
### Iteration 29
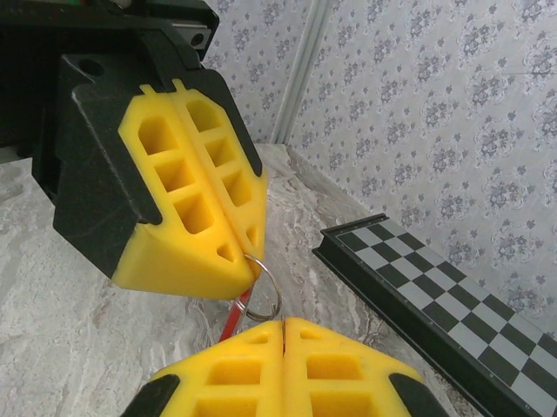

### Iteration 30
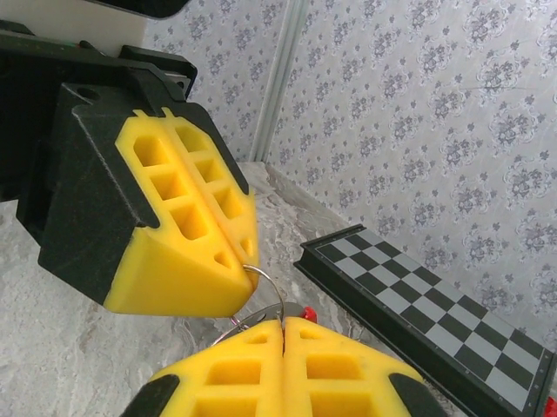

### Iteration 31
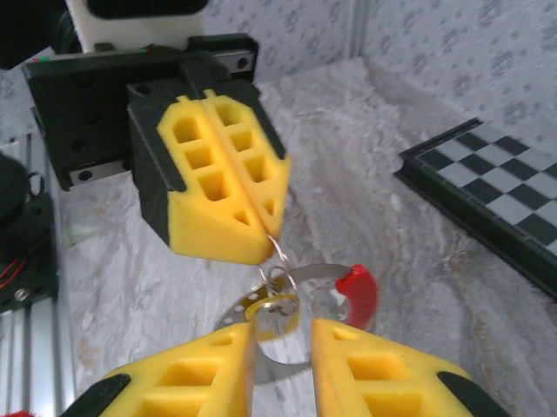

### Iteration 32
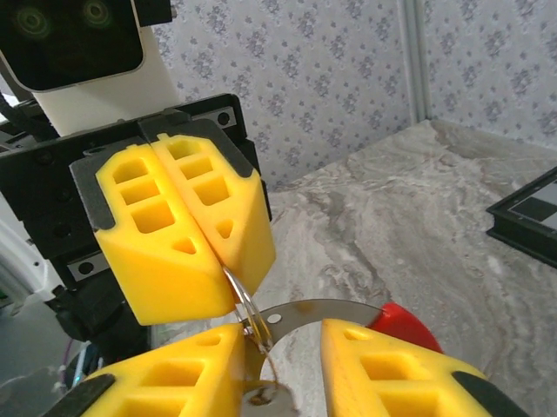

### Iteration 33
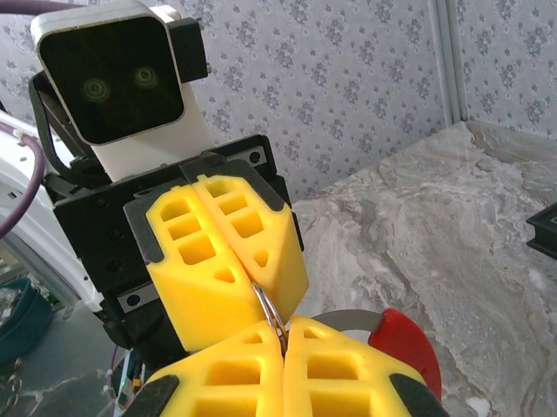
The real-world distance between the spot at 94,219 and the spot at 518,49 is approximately 77 cm.
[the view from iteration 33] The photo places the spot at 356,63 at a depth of 74 cm.
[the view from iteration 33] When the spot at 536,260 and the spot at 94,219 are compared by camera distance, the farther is the spot at 536,260.
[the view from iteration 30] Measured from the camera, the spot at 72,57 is 10 cm away.
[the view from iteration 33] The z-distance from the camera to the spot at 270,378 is 6 cm.
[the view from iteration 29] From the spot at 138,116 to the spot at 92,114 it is 1 cm.
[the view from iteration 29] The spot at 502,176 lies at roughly 55 cm from the camera.
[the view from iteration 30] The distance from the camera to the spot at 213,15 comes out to 72 cm.
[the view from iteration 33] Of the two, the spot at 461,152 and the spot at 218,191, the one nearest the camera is the spot at 218,191.
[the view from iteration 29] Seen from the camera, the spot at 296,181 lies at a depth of 75 cm.
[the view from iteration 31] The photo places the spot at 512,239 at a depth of 40 cm.
